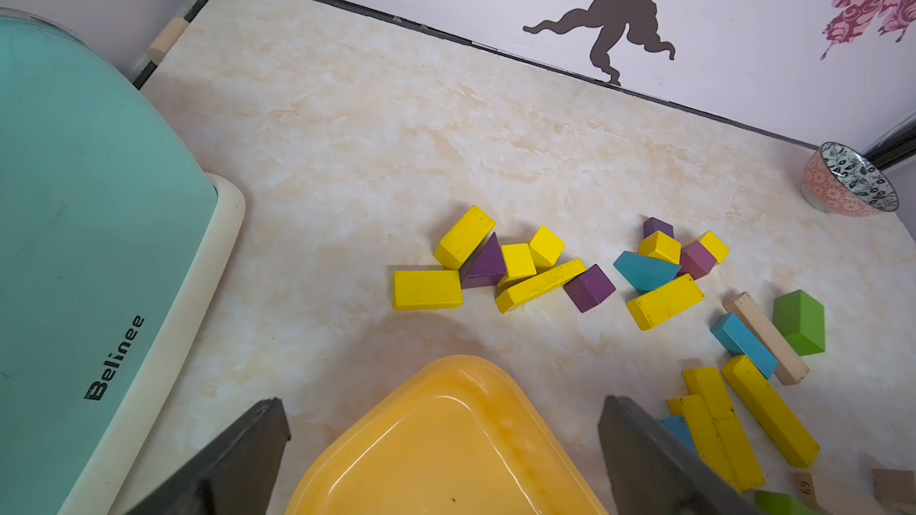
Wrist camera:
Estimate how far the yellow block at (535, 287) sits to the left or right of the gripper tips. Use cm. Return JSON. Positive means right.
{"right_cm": 8.6}
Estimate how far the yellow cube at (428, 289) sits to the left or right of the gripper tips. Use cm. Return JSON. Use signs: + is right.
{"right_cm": -1.1}
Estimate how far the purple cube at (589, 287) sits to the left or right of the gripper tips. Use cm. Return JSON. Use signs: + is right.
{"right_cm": 14.3}
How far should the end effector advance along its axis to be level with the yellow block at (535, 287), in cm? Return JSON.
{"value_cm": 19.6}
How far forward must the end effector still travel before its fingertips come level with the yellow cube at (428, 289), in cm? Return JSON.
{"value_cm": 18.5}
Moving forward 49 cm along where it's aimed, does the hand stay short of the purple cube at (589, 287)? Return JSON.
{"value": false}
